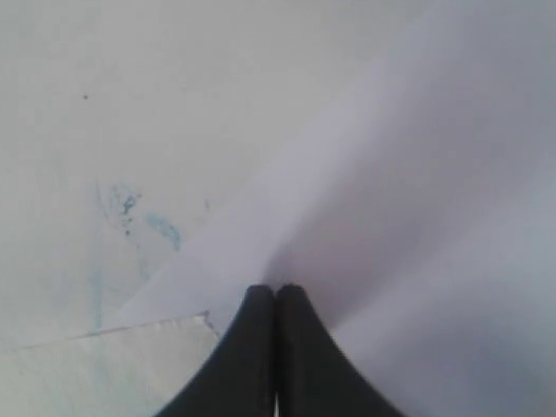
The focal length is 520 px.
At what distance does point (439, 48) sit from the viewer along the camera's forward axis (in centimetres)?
12.0

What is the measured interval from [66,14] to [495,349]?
12.7 cm

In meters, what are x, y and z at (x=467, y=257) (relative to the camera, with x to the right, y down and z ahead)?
(0.046, 0.012, 0.128)

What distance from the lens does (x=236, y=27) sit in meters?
0.114

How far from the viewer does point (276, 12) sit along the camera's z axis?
0.375 ft

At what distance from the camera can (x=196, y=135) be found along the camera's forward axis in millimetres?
116

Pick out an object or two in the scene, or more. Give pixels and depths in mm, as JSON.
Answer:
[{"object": "plain white paper", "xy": [439, 167], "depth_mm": 124}]

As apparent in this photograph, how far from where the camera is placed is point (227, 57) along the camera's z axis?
11.4 centimetres

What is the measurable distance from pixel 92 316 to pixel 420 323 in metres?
0.078

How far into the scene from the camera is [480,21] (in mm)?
120

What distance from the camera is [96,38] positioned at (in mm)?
110

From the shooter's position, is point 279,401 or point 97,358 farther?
point 97,358

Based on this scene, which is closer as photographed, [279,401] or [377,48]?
[279,401]

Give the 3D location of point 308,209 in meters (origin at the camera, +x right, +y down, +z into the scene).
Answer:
(0.007, 0.000, 0.121)

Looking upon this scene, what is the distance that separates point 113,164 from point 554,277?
11.0cm

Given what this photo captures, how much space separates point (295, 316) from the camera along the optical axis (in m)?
0.100
